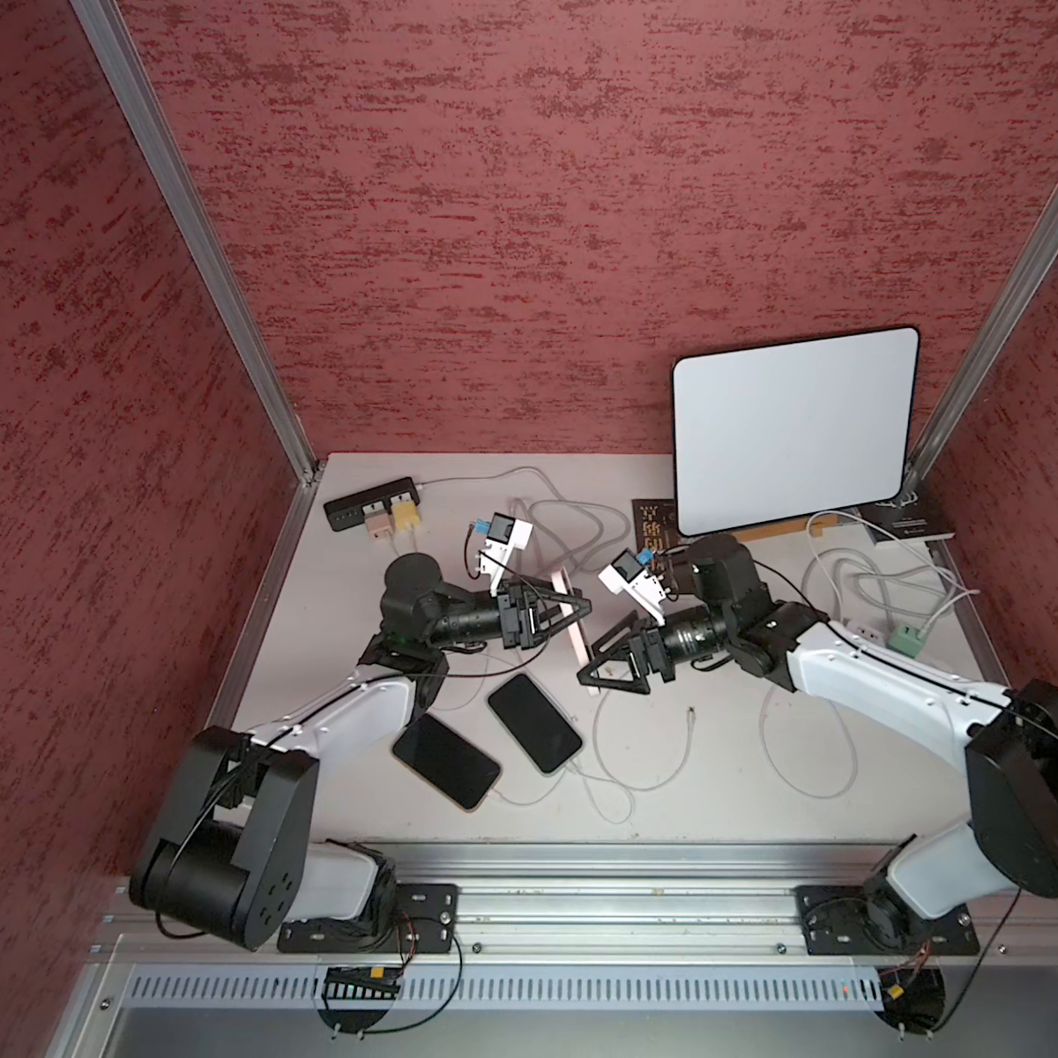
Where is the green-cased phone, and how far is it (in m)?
(536, 722), 0.899 m
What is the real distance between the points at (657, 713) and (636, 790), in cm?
11.5
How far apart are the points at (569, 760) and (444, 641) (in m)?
0.281
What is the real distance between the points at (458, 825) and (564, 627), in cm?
33.9
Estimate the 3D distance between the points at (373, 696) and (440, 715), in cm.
34.4
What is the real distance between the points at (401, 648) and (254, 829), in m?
0.273
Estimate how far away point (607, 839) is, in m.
0.819
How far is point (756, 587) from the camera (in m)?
0.671
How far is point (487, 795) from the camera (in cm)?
83.9
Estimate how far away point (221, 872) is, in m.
0.429
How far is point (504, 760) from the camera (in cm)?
87.4
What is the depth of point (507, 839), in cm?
81.6
